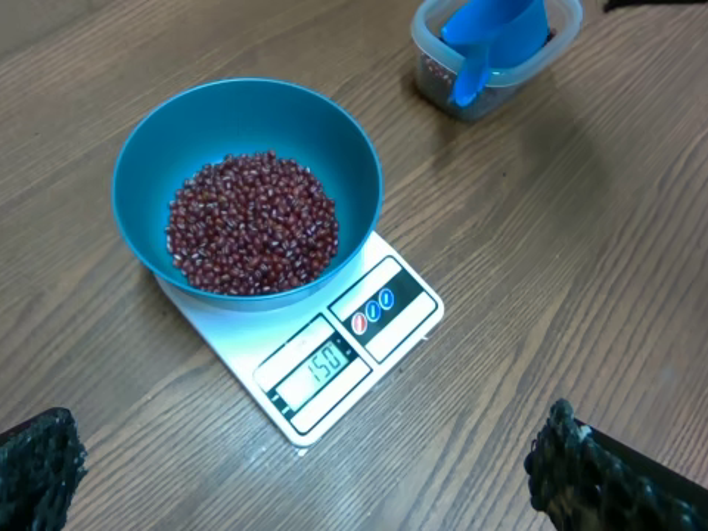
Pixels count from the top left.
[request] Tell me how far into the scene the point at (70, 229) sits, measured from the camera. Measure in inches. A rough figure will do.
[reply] 15 inches.
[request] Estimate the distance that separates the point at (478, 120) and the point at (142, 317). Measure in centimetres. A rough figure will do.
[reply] 36 centimetres.
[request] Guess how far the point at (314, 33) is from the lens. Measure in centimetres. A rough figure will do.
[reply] 51 centimetres.
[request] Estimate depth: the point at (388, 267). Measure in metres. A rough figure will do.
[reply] 0.37 metres.
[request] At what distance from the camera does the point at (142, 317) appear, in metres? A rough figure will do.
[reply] 0.35 metres.
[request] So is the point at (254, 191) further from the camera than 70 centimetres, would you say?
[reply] No.
